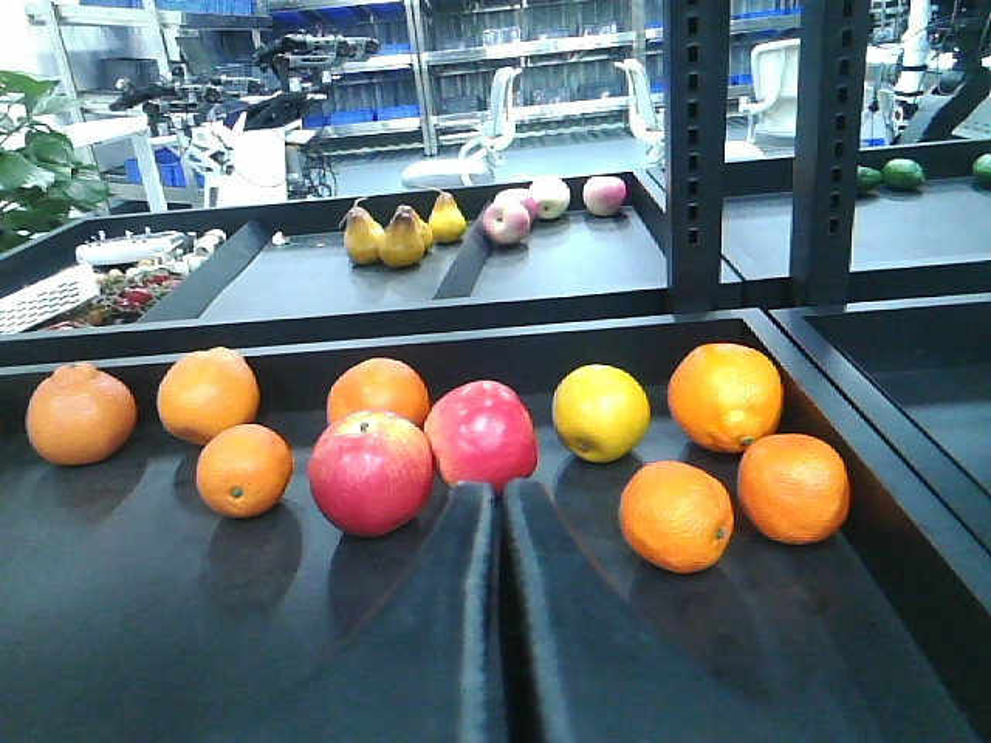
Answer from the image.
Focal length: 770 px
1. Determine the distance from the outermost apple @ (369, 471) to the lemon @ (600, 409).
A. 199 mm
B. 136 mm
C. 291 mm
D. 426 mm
A. 199 mm
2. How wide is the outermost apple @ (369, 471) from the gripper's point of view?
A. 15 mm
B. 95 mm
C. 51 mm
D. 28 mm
B. 95 mm
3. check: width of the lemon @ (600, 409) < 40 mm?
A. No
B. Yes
A. No
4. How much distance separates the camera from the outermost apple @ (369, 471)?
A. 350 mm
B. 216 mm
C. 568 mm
C. 568 mm
